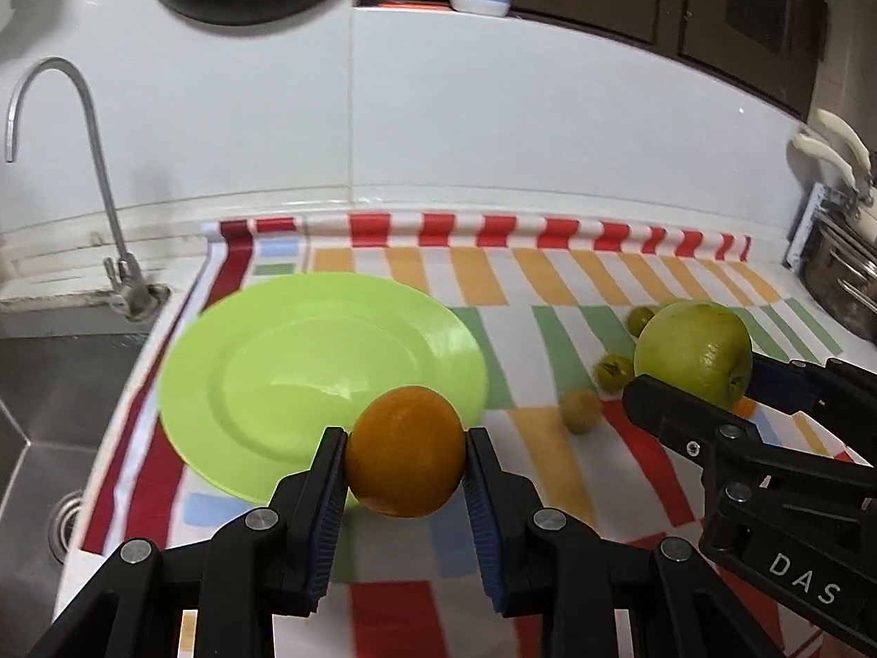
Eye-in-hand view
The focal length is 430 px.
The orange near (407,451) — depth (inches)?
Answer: 4.0in.
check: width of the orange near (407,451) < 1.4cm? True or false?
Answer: false
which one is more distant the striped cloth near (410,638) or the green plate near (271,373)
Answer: That would be the green plate.
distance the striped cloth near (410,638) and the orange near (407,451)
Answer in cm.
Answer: approx 13.2cm
